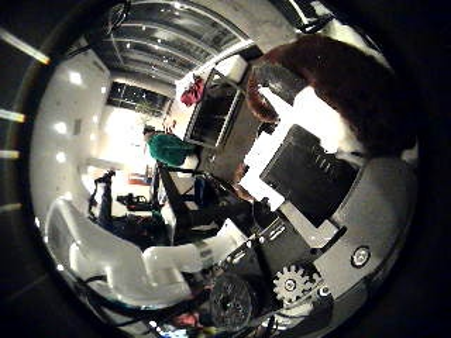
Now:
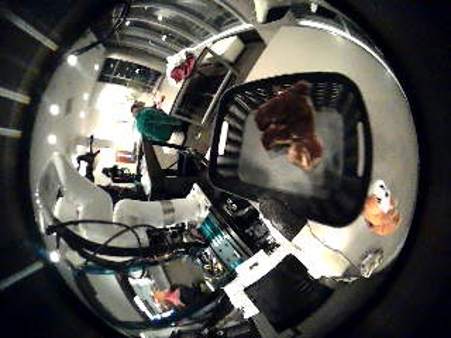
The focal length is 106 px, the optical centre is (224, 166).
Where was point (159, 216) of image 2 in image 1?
[196, 261]
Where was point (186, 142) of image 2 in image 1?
[200, 166]
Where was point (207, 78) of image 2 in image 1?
[215, 99]
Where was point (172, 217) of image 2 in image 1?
[210, 260]
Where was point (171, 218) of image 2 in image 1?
[209, 261]
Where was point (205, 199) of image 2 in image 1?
[240, 235]
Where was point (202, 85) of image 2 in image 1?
[211, 107]
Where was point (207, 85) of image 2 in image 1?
[218, 107]
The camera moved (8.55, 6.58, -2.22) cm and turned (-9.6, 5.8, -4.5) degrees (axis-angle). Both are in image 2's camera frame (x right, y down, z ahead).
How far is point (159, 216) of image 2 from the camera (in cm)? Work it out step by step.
Same point in image 1: (196, 261)
Lens distortion: too large to triangulate
Depth ≈ 29.7 cm
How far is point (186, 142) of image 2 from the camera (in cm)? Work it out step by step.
Same point in image 1: (200, 166)
Lens distortion: small
Corrected for the turn = (200, 166) rotated by (9.6, -5.8, 4.5) degrees = (189, 145)
Parallax in x = 189 - 186 = 3 px, too small to triangulate
Depth ≈ 186.6 cm
